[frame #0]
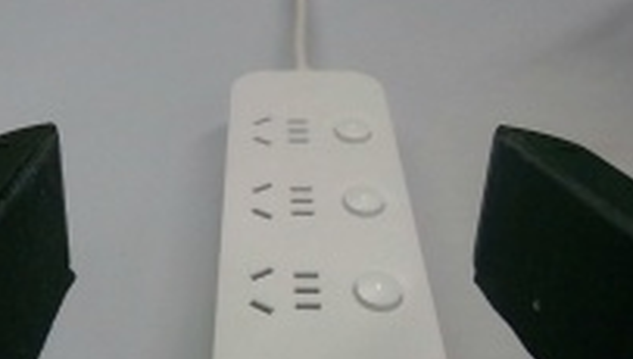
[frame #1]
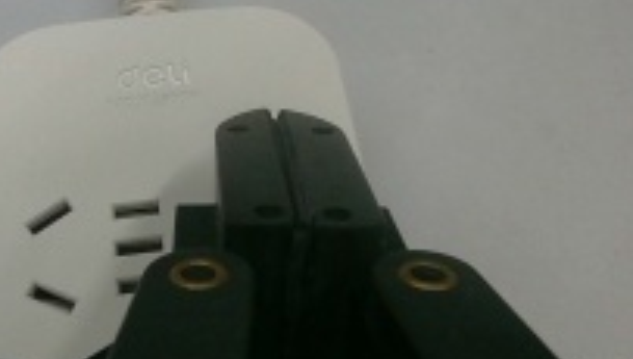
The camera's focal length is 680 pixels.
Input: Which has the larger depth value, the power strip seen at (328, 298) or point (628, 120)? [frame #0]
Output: Point (628, 120).
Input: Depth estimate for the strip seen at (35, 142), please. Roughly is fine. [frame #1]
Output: About 11 centimeters.
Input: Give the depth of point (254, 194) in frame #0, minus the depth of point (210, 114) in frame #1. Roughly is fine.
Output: 13 centimeters.
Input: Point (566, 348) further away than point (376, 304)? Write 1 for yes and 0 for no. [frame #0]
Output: 0
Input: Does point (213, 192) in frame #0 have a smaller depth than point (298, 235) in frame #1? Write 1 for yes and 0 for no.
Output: 0
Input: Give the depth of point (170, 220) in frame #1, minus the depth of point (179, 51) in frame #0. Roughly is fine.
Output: -28 centimeters.
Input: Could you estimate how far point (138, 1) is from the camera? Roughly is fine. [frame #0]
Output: About 44 centimeters.
